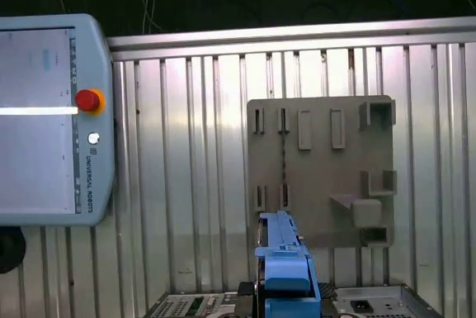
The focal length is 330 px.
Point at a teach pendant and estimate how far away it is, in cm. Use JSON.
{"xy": [45, 118], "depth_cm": 45.7}
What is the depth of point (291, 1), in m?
1.303
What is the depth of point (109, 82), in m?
0.450
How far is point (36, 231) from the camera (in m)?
0.499
